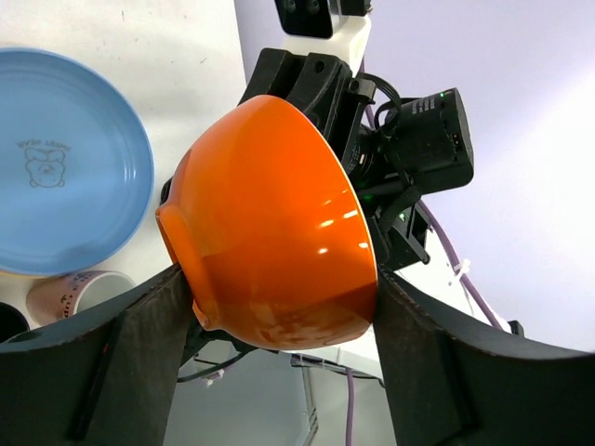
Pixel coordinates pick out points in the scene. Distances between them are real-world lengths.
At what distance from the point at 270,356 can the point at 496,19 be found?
2.366 ft

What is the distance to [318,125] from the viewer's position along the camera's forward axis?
0.706ft

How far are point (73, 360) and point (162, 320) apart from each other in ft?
0.141

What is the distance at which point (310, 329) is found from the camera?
128 millimetres

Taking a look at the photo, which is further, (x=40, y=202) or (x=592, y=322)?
(x=592, y=322)

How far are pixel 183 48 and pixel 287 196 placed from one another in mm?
520

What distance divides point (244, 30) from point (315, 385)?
89.0 centimetres

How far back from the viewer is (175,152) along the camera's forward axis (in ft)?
1.711

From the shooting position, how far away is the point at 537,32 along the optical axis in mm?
525

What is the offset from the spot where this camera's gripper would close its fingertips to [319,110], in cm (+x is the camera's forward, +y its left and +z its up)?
(6.3, -1.9, 8.5)

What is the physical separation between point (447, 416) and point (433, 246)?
0.971 feet

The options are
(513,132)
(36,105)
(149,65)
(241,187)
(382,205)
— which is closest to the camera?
(241,187)

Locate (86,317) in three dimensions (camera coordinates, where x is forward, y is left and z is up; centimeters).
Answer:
(8.9, 5.2, -2.3)

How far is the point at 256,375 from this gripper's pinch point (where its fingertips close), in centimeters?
63.5

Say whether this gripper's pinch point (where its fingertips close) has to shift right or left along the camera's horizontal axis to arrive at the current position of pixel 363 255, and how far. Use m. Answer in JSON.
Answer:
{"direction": "right", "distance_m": 0.028}

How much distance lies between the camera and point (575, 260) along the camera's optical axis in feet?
1.937

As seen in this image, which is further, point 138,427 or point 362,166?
point 362,166

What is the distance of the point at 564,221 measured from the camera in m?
0.580

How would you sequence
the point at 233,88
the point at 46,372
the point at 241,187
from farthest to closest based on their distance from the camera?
the point at 233,88, the point at 241,187, the point at 46,372

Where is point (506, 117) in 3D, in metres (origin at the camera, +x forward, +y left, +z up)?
(0.571, -0.333, 0.171)

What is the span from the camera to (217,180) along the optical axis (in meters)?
0.123

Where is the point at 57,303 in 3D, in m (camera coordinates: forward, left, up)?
(0.307, 0.204, -0.067)

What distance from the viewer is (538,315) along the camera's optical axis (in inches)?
25.14

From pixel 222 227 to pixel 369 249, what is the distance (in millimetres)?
49

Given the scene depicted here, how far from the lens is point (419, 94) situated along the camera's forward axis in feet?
2.008

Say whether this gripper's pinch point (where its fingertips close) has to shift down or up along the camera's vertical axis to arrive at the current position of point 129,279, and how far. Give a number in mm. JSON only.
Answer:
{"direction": "down", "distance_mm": 34}

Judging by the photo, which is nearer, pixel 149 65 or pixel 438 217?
pixel 149 65
